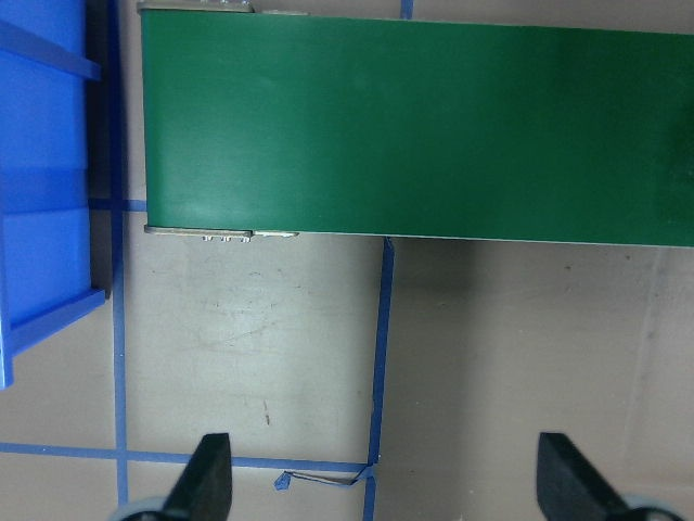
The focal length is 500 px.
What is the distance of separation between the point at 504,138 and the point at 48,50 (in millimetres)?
322

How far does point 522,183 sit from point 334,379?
0.239 m

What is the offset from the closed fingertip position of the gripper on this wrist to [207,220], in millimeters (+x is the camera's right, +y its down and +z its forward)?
(-117, -88, 208)

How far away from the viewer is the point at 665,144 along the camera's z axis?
1.194 ft

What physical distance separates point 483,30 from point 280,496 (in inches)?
17.36

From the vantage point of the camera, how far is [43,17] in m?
0.344

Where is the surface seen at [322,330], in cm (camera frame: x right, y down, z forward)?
(-2.5, 6.2, 45.8)

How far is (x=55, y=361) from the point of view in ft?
1.517

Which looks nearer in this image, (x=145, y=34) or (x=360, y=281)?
(x=145, y=34)

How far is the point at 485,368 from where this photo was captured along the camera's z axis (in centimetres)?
46.5

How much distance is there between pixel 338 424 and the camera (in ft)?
1.556

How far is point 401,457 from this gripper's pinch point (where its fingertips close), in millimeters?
347

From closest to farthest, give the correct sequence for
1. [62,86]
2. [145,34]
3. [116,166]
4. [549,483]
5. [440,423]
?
1. [549,483]
2. [145,34]
3. [62,86]
4. [116,166]
5. [440,423]

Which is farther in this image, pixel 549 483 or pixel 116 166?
pixel 116 166

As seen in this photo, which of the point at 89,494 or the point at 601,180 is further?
the point at 89,494

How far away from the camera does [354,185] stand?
1.200 feet

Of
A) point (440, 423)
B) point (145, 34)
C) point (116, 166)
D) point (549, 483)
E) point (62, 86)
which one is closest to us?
point (549, 483)

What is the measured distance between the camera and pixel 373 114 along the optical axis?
1.175 ft

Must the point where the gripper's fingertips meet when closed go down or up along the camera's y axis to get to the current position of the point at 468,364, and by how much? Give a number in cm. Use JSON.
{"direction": "down", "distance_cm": 3.6}

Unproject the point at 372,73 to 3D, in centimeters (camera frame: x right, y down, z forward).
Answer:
(1.6, -13.3, 35.3)

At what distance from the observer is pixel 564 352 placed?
1.516 ft

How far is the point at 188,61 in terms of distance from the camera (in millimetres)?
350

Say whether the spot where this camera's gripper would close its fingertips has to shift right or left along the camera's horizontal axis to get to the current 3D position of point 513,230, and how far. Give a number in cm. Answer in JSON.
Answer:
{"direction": "right", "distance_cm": 10.8}

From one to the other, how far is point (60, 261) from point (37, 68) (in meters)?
0.141

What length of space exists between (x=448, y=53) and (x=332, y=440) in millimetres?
349

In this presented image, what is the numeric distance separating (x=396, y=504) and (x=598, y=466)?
198 millimetres

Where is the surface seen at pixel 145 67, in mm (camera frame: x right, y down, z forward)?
(-142, -136, 350)
